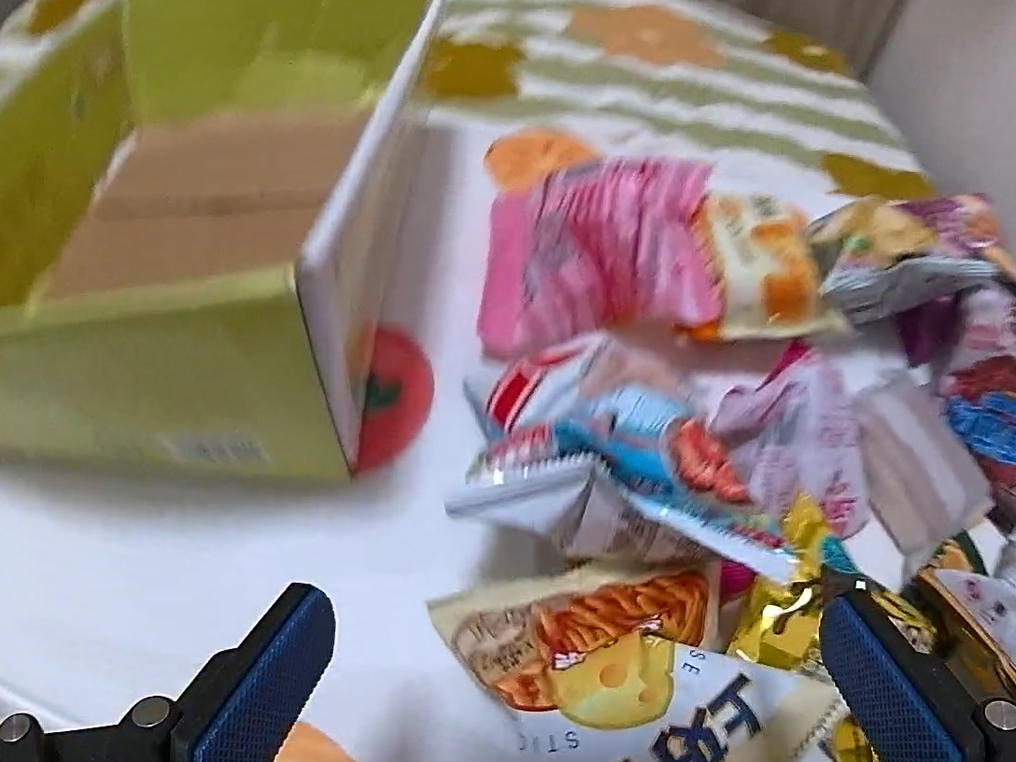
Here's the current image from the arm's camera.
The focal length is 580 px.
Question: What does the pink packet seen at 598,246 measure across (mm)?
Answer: 99 mm

